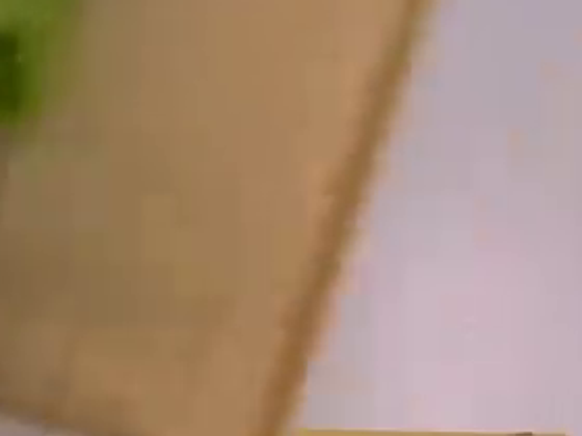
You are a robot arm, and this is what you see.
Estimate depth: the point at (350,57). Roughly 23.7 centimeters
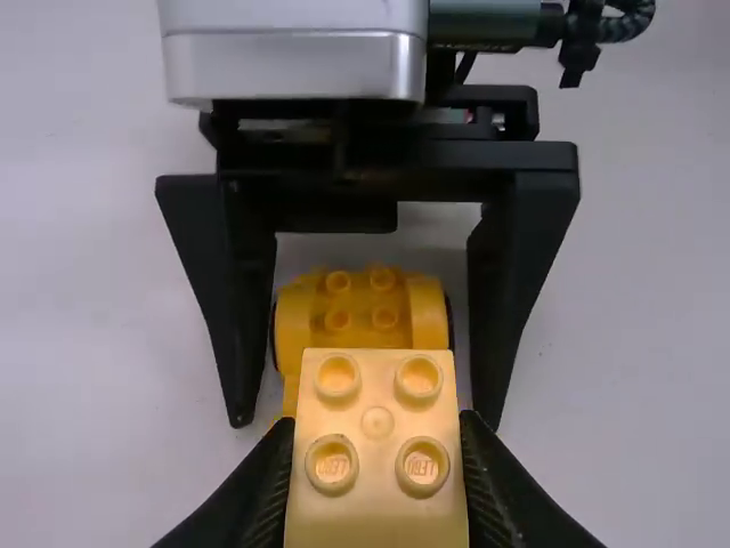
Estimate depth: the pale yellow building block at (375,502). Roughly 7.8 centimeters
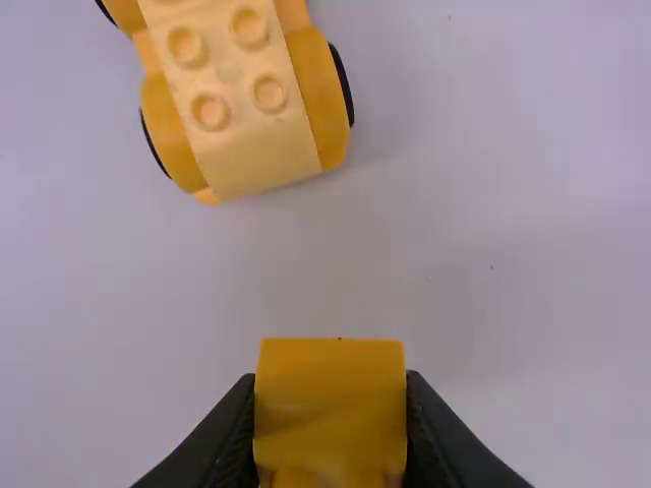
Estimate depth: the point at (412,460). Roughly 8.3 centimeters
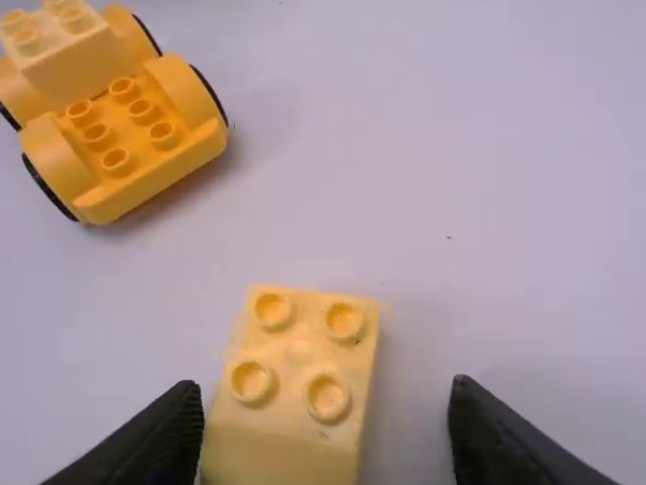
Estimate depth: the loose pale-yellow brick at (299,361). Roughly 8.9 centimeters
